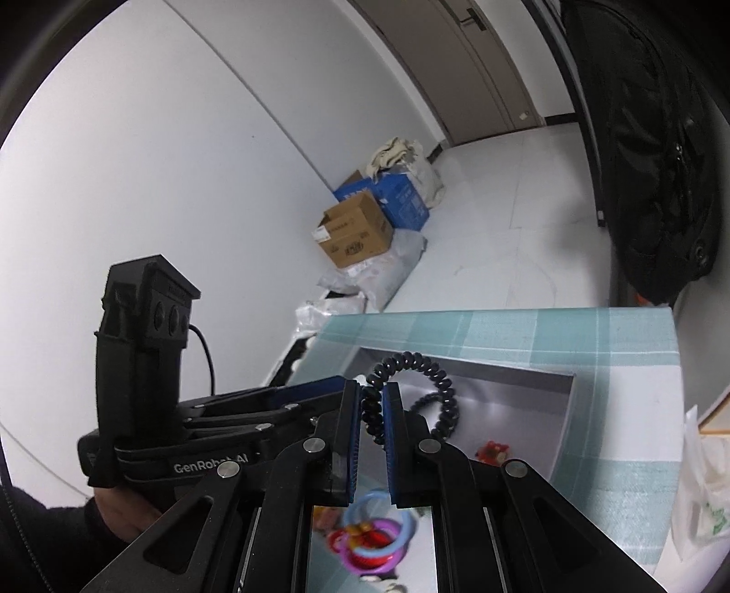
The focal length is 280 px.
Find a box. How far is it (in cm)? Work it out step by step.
Position in the image: (353, 231)
Opposite edges: (324, 250), (383, 214)
Size in the image = sqrt((383 - 324)^2 + (250 - 214)^2) = 69 px
Real size ≈ 29.4 cm
Depth = focal length * real size / size in the image = 280 * 29.4 / 69 = 119.3 cm
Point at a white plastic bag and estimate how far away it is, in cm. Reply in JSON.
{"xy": [378, 277], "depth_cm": 107.7}
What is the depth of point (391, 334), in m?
0.339
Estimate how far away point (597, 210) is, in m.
0.672
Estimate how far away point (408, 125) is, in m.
1.786
